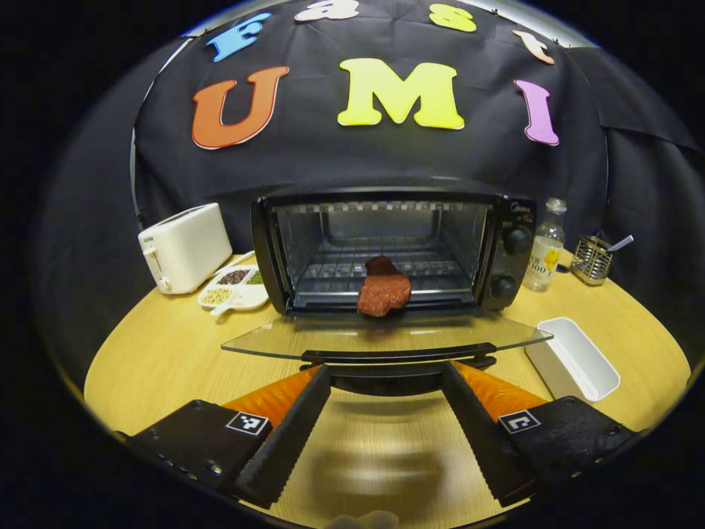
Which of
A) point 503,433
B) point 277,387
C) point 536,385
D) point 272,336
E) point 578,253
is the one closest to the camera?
point 503,433

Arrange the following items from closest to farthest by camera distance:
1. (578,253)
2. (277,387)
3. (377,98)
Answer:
(277,387), (578,253), (377,98)

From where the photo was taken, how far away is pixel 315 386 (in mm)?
115

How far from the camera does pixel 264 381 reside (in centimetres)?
21.8

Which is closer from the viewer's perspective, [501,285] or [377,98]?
[501,285]

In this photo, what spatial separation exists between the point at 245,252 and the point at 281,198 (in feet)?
1.359

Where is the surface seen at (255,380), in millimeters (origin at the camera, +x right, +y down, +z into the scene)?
(-115, 145, 218)

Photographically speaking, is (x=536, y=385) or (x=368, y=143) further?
(x=368, y=143)

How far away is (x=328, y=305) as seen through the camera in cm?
29.3

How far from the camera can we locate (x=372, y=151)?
1.587 feet

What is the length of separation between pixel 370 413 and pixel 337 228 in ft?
1.267

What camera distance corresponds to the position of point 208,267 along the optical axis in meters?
0.435

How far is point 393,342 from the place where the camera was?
26.6 cm

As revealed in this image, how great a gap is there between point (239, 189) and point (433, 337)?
0.559m

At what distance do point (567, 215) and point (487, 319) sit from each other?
2.043 feet

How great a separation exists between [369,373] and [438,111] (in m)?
0.615

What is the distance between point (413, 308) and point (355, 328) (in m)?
0.080

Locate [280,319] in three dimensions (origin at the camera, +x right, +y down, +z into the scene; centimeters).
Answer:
(-10.5, 8.8, 32.0)

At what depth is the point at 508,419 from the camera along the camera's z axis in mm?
54

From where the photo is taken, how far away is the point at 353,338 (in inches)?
10.95

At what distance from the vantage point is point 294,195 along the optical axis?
0.720 ft

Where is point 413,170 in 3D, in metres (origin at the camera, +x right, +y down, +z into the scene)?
(0.136, -0.251, 0.496)
